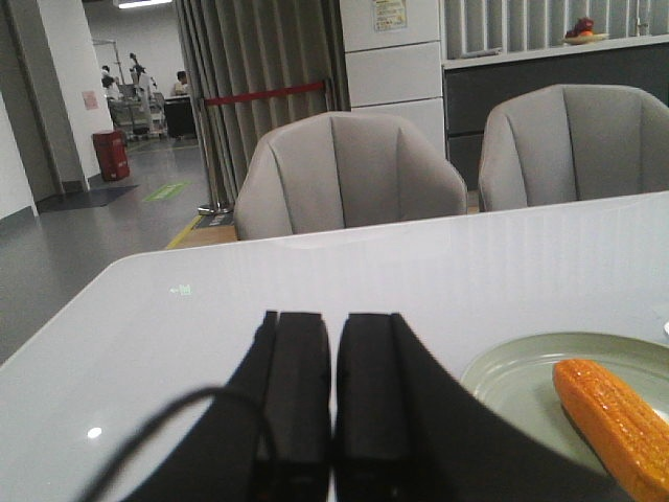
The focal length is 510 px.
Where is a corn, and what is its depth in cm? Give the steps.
Location: (625, 433)
Edges: (592, 447), (648, 405)
Size in pixels = √((648 - 592)² + (447 - 405)²) = 70 px
Physical size ≈ 4.3 cm
Distance from the camera = focal length · physical size / size in pixels = 510 · 4.3 / 70 = 31.3 cm
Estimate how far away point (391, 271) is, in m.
0.69
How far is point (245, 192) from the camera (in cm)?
103.1
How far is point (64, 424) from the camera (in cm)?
45.0
